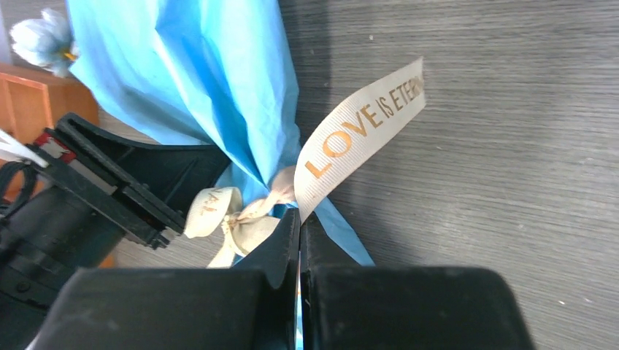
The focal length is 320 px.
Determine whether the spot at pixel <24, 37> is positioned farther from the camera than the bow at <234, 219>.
Yep.

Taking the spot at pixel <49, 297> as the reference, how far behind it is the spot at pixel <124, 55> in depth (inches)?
2.6

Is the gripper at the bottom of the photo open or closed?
It looks closed.

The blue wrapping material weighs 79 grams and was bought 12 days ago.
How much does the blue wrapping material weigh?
The blue wrapping material weighs 79 grams.

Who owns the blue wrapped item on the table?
The photo doesn't show who owns it, so I can't tell.

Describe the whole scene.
A blue wrapped item tied with a cream ribbon lies on a grey wood-grain surface, with a printed ribbon end sticking out over the surface. Dark gripper fingers are at the bottom, and another black mechanical device reaches in from the left. Something orange and a pale bluish-white object are near the left edge.

